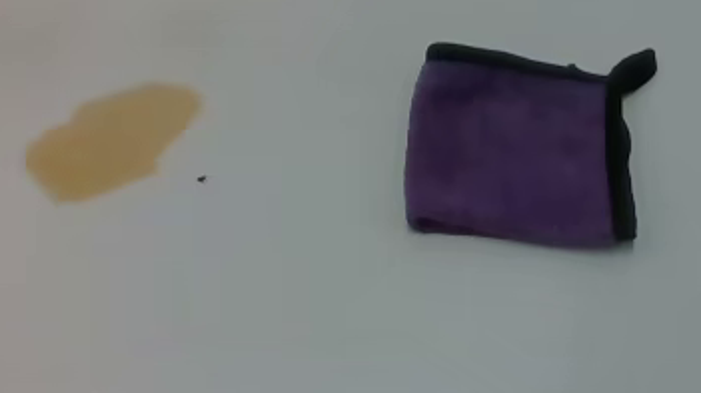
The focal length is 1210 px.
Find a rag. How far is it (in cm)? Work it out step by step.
Pixel: (518, 148)
Endpoints: (407, 131), (630, 151)
Size in the image = √((630 − 407)² + (151 − 131)²) = 224 px
Actual size ≈ 11.2 cm
Distance from the camera = focal length × actual size / size in the image = 1210 × 11.2 / 224 = 60.5 cm
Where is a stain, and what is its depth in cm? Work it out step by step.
Pixel: (110, 140)
Endpoints: (33, 177), (202, 101)
Size in the image = √((202 − 33)² + (177 − 101)²) = 185 px
Actual size ≈ 9.0 cm
Distance from the camera = focal length × actual size / size in the image = 1210 × 9.0 / 185 = 58.9 cm
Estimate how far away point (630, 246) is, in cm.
59.4
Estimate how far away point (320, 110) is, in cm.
62.6
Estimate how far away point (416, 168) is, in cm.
59.1
